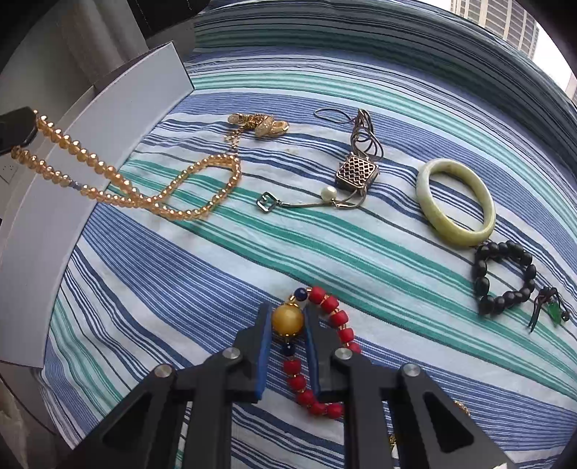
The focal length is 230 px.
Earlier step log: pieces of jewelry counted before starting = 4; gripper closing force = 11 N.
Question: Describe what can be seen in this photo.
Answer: Several pieces of jewelry are spread out, including a red beaded bracelet, a pale green ring-shaped bangle, a black beaded bracelet and a cord with a square pendant. Dark gripper fingers reach in from the bottom edge near the red bracelet. A string of gold-coloured beads hangs from something dark at the left, beside a white box-like object.

Question: I want to know how far the striped cloth seen at (202, 188) is from the camera. Answer in mm.
Answer: Roughly 170 mm

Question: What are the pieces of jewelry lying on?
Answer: They are lying on a cloth with white, blue and green stripes.

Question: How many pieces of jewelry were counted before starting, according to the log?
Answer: 4 pieces

Question: How much more remote from the camera is the spot at (437, 203) than the spot at (344, 392) (mm)?
Answer: Roughly 77 mm

Question: Is the spot at (194, 326) or is the spot at (267, 212) the farther one from the camera?
Answer: The spot at (267, 212)

Question: i need the depth for the spot at (425, 292)
Answer in mm.
Answer: Roughly 117 mm

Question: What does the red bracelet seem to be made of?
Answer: Small beads strung together

